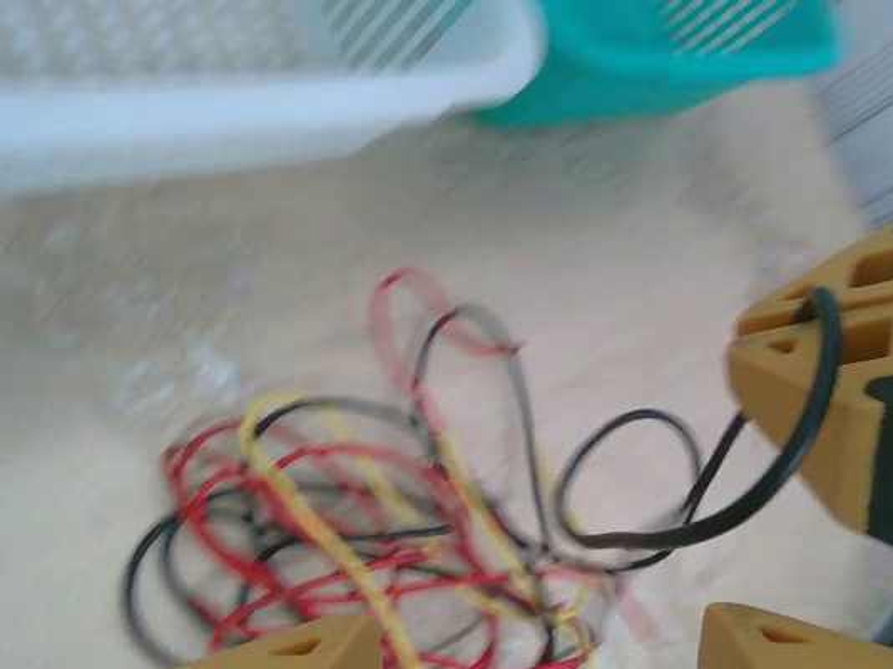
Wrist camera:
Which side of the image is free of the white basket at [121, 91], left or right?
Right.
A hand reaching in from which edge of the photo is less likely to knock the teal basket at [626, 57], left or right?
Left.
